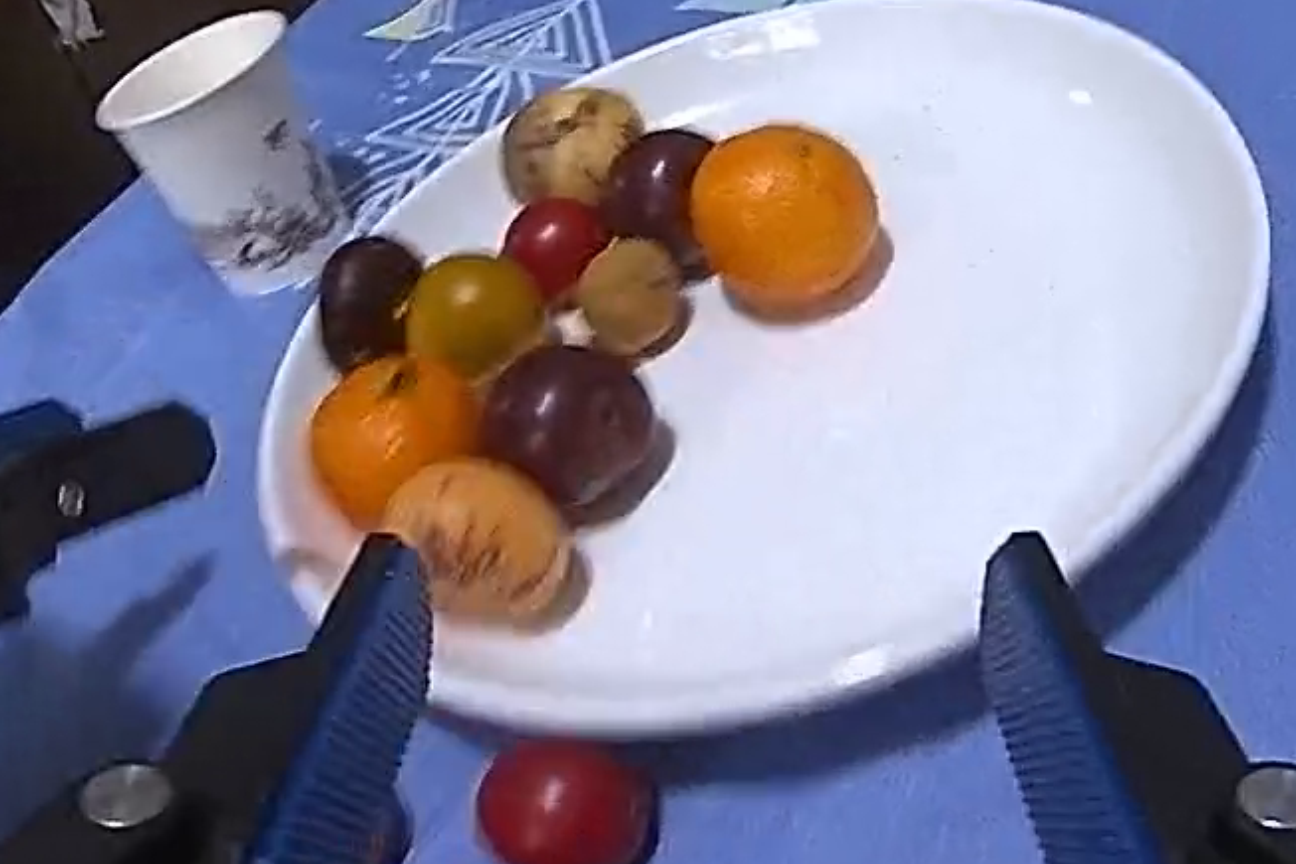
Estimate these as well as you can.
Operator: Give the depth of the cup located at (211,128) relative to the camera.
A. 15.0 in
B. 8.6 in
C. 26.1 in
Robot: A.
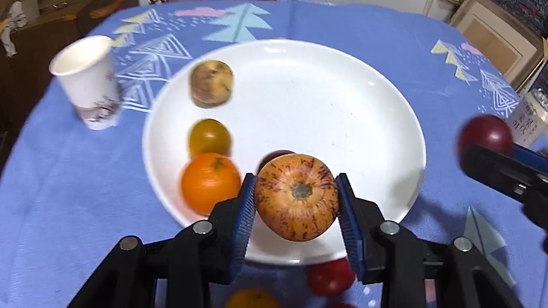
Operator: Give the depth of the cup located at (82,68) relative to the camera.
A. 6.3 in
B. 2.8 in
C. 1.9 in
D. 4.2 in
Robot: A.
